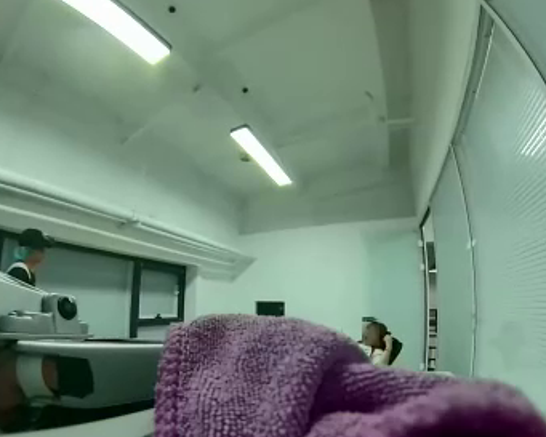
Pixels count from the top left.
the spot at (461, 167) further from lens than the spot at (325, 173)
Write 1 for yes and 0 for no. 0
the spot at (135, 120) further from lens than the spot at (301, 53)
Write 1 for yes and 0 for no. 1
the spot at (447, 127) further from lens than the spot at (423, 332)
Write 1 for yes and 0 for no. 0
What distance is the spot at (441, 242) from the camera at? 2.23 m.
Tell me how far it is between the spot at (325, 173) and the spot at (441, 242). 2.40 m.
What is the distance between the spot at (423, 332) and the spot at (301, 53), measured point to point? 3.71 m.
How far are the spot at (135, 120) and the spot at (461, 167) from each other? 3.43 m.
